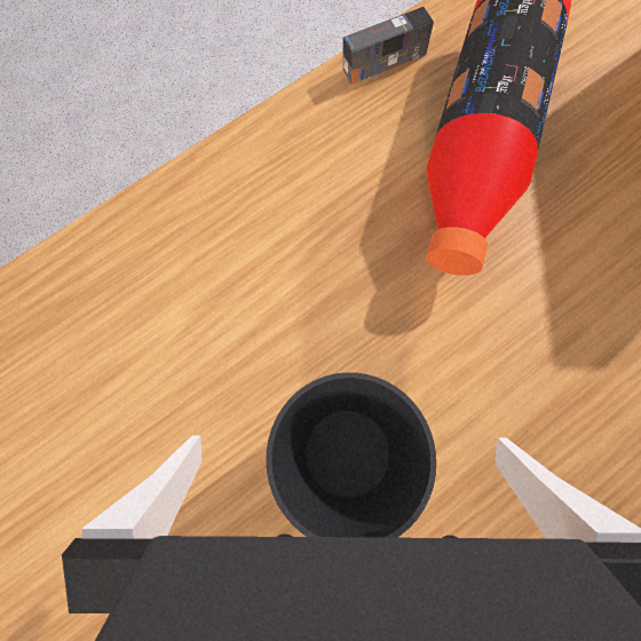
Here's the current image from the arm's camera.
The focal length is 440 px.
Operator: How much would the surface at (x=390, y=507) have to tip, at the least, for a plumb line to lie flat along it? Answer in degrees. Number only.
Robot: 10
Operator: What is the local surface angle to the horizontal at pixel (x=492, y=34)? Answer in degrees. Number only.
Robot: 31
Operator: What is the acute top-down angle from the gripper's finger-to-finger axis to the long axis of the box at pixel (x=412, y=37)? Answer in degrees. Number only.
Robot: 24
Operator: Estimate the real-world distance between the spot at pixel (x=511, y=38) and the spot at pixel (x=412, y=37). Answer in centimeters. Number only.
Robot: 7.3
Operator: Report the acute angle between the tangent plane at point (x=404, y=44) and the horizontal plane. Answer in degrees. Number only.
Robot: 90
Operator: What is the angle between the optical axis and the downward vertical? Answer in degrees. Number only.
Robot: 16
